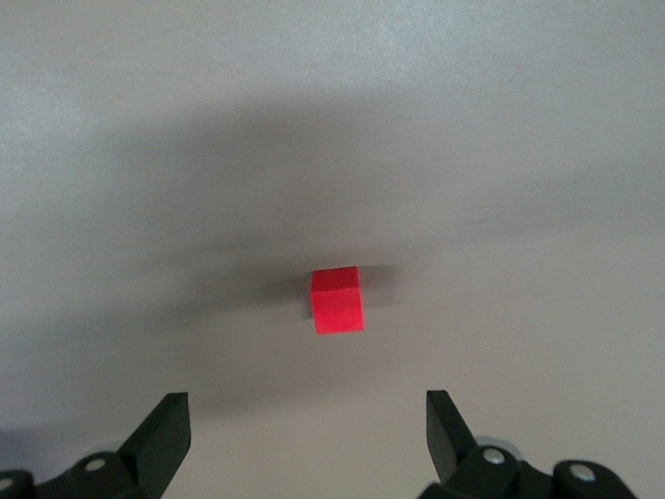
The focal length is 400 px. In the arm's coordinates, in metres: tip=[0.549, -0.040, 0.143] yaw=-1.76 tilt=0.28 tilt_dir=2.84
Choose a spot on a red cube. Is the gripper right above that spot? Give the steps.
Red cube: at (336, 298)
Going straight down, the gripper lands at: (324, 253)
Gap right in the image ≈ 0.009 m
Gap up in the image ≈ -0.021 m
Image right, in the arm's axes = (cos(yaw), sin(yaw)) = (cos(-1.76), sin(-1.76)) = (-0.188, -0.982)
Image up, in the arm's axes = (-sin(yaw), cos(yaw)) = (0.982, -0.188)
Move = gap right * image right + gap up * image up = 0.009 * (-0.188, -0.982) + (-0.021) * (0.982, -0.188) = (-0.022, -0.005) m
New position = tip + move = (0.549, -0.040) + (-0.022, -0.005) = (0.527, -0.045) m
Distance to move = sqrt((-0.022)^2 + (-0.005)^2) = 0.023 m
Lined up (within 0.02 m)? 0.023 >= 0.02, so no
